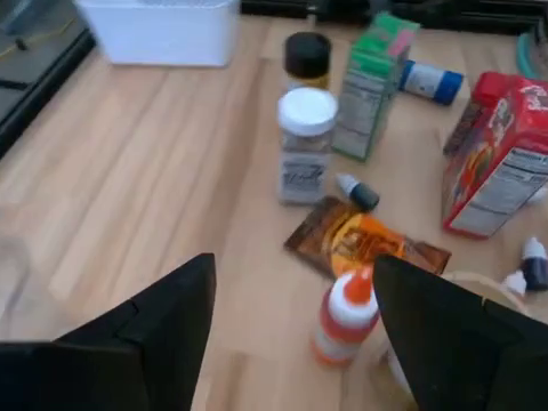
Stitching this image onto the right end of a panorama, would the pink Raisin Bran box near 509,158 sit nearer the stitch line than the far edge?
no

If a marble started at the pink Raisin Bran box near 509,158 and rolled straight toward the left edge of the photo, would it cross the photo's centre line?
yes

